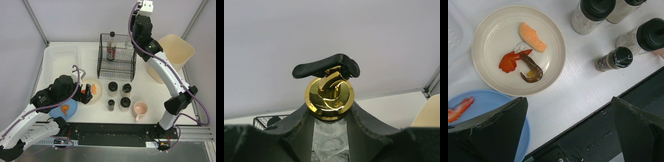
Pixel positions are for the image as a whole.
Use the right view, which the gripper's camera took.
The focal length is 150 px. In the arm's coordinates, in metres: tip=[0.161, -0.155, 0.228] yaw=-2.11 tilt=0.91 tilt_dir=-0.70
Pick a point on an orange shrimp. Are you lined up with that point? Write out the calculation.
Orange shrimp: pixel (452, 110)
Spot straight below the gripper: (552, 91)
Offset right in the picture ~ -0.206 m
Offset up in the picture ~ -0.039 m
Picture right, in the arm's axes = (cos(yaw), sin(yaw)) = (cos(-2.11), sin(-2.11)) = (-0.513, -0.858)
Picture up, in the arm's axes = (-sin(yaw), cos(yaw)) = (0.858, -0.513)
Move = offset right * picture right + offset up * picture up = -0.206 * (-0.513, -0.858) + (-0.039) * (0.858, -0.513) = (0.072, 0.197) m
New position = tip + move = (0.161, -0.155) + (0.072, 0.197) = (0.233, 0.042) m
Distance to move = sqrt(0.072**2 + 0.197**2) = 0.210 m
Lined up (within 0.02 m)? 0.210 >= 0.02, so no
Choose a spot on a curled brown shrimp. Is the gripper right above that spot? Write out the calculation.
Curled brown shrimp: pixel (531, 69)
Spot straight below the gripper: (552, 91)
Offset right in the picture ~ -0.049 m
Offset up in the picture ~ 0.051 m
Picture right, in the arm's axes = (cos(yaw), sin(yaw)) = (cos(-2.11), sin(-2.11)) = (-0.513, -0.858)
Picture up, in the arm's axes = (-sin(yaw), cos(yaw)) = (0.858, -0.513)
Move = offset right * picture right + offset up * picture up = -0.049 * (-0.513, -0.858) + 0.051 * (0.858, -0.513) = (0.069, 0.016) m
New position = tip + move = (0.161, -0.155) + (0.069, 0.016) = (0.230, -0.139) m
Distance to move = sqrt(0.069**2 + 0.016**2) = 0.071 m
Lined up (within 0.02 m)? 0.071 >= 0.02, so no
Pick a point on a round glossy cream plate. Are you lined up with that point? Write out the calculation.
Round glossy cream plate: pixel (486, 50)
Spot straight below the gripper: (552, 91)
Offset right in the picture ~ -0.147 m
Offset up in the picture ~ 0.089 m
Picture right, in the arm's axes = (cos(yaw), sin(yaw)) = (cos(-2.11), sin(-2.11)) = (-0.513, -0.858)
Picture up, in the arm's axes = (-sin(yaw), cos(yaw)) = (0.858, -0.513)
Move = offset right * picture right + offset up * picture up = -0.147 * (-0.513, -0.858) + 0.089 * (0.858, -0.513) = (0.152, 0.080) m
New position = tip + move = (0.161, -0.155) + (0.152, 0.080) = (0.313, -0.075) m
Distance to move = sqrt(0.152**2 + 0.080**2) = 0.172 m
Lined up (within 0.02 m)? 0.172 >= 0.02, so no
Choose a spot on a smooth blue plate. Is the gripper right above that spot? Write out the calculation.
Smooth blue plate: pixel (495, 101)
Spot straight below the gripper: (552, 91)
Offset right in the picture ~ -0.125 m
Offset up in the picture ~ -0.022 m
Picture right, in the arm's axes = (cos(yaw), sin(yaw)) = (cos(-2.11), sin(-2.11)) = (-0.513, -0.858)
Picture up, in the arm's axes = (-sin(yaw), cos(yaw)) = (0.858, -0.513)
Move = offset right * picture right + offset up * picture up = -0.125 * (-0.513, -0.858) + (-0.022) * (0.858, -0.513) = (0.045, 0.119) m
New position = tip + move = (0.161, -0.155) + (0.045, 0.119) = (0.206, -0.036) m
Distance to move = sqrt(0.045**2 + 0.119**2) = 0.127 m
Lined up (within 0.02 m)? 0.127 >= 0.02, so no
